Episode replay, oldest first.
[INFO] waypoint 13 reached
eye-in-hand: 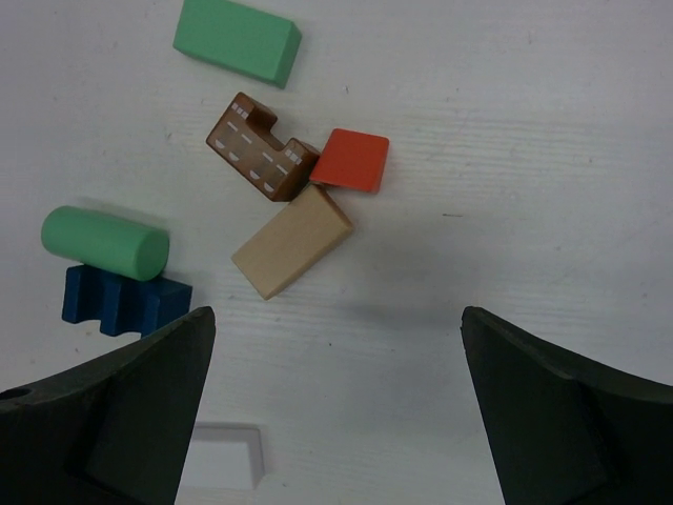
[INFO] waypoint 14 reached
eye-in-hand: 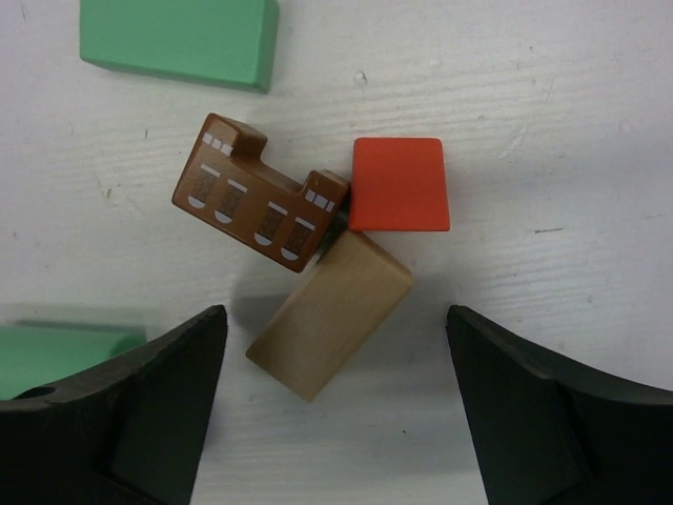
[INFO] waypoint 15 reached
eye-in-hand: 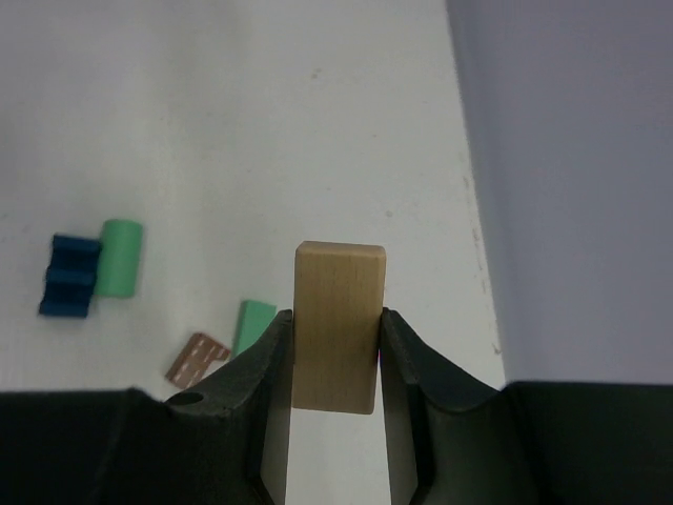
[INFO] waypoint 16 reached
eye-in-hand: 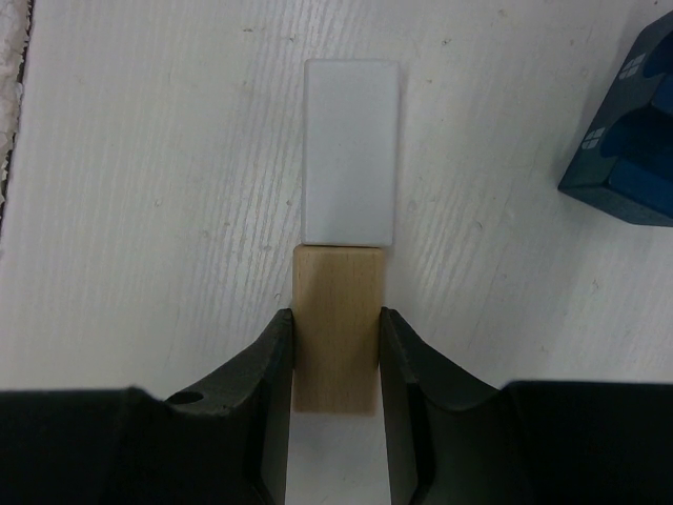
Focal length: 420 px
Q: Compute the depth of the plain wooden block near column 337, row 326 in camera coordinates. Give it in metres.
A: 0.135m
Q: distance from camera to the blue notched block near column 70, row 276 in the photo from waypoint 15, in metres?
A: 0.289m
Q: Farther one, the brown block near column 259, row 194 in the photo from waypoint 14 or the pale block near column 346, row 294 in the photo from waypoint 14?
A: the pale block
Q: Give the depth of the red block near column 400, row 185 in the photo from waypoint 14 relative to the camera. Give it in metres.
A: 0.125m
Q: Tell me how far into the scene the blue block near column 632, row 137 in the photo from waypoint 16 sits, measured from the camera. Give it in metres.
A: 0.122m
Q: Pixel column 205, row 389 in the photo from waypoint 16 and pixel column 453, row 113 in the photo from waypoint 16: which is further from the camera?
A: pixel column 453, row 113 in the photo from waypoint 16
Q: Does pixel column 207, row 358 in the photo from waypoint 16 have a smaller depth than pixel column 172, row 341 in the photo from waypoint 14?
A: no
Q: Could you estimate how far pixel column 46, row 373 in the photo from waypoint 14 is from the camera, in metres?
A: 0.134m
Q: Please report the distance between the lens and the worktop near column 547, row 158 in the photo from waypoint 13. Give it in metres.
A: 0.186m
